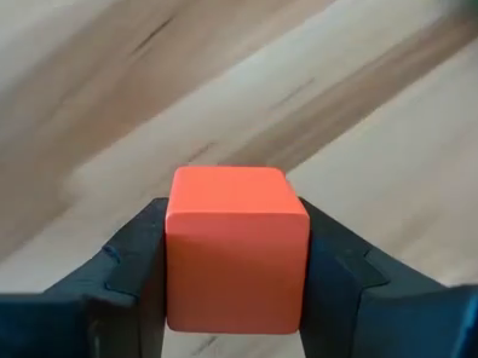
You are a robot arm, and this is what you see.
The orange-red cube appears at a camera distance of 3 inches.
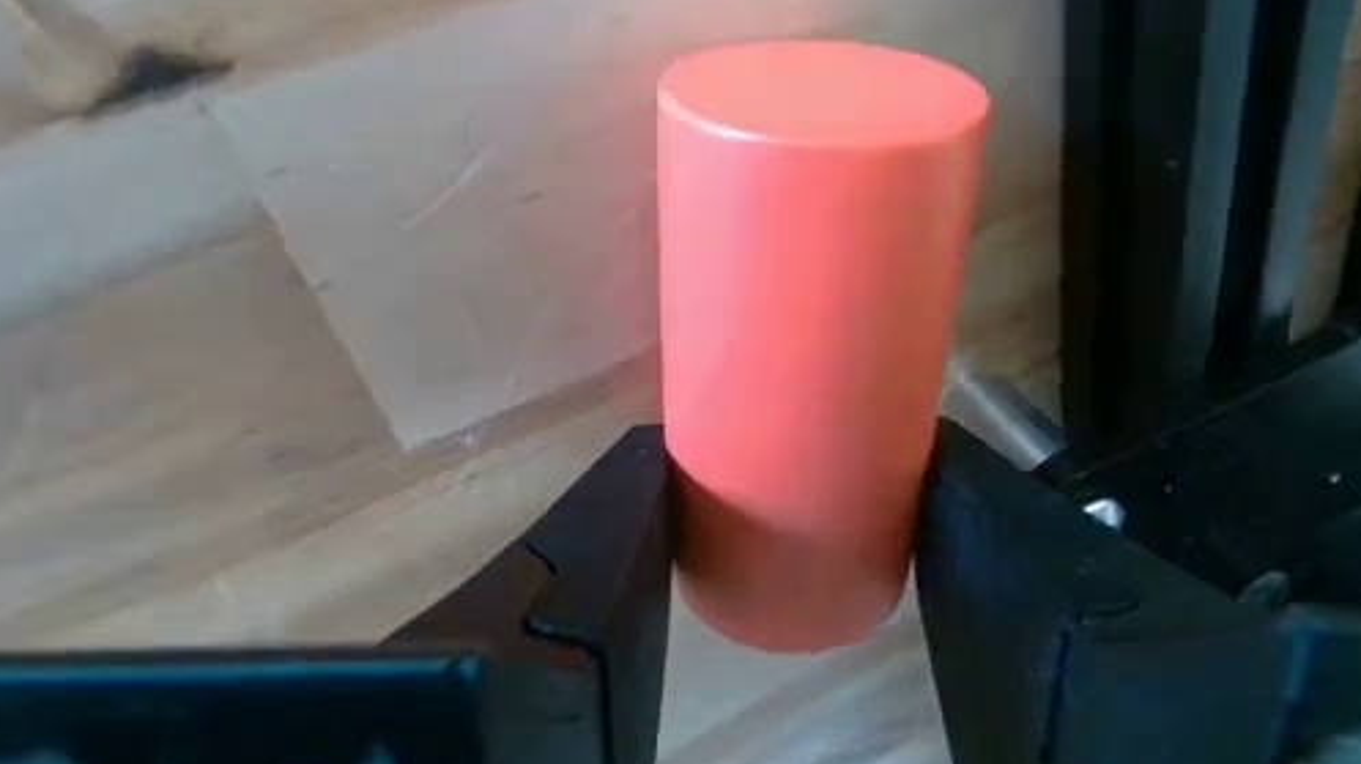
The red cylinder appears at a camera distance of 3 inches.
